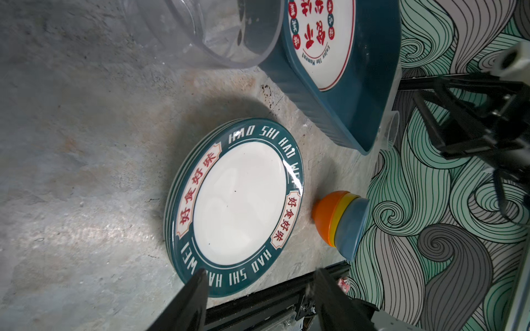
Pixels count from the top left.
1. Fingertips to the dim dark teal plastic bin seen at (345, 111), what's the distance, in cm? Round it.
41 cm
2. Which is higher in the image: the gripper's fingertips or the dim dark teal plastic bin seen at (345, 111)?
the dim dark teal plastic bin seen at (345, 111)
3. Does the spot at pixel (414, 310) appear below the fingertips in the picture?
yes
